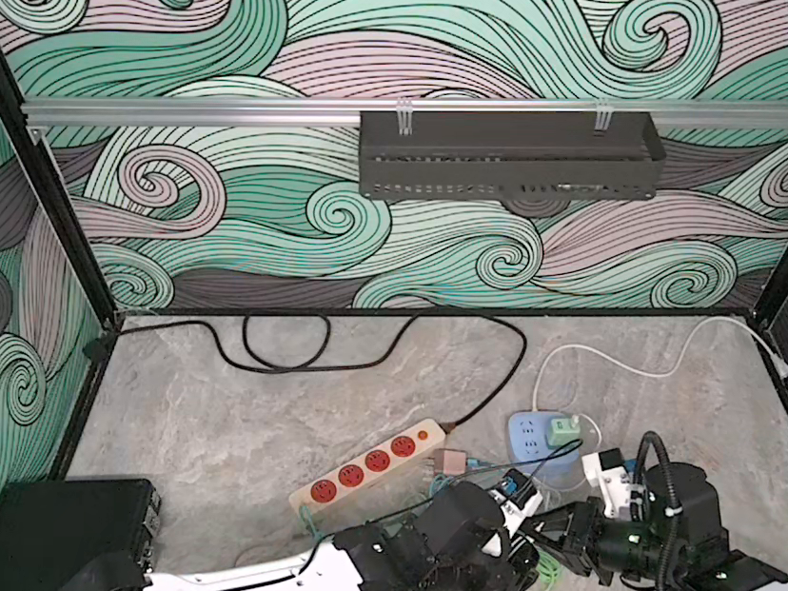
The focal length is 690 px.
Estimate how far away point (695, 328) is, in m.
1.214
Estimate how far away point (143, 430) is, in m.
1.078
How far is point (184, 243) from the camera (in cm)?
116.0
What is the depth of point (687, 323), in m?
1.225
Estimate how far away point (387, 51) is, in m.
0.908
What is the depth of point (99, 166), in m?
1.058
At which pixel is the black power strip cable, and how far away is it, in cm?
(273, 339), 120.8 cm
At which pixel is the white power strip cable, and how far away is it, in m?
(783, 368), 1.190 m
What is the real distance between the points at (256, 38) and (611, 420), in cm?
75.5
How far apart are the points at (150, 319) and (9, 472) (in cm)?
36.9
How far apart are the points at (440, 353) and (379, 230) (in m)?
0.231
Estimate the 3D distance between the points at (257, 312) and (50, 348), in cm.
33.5
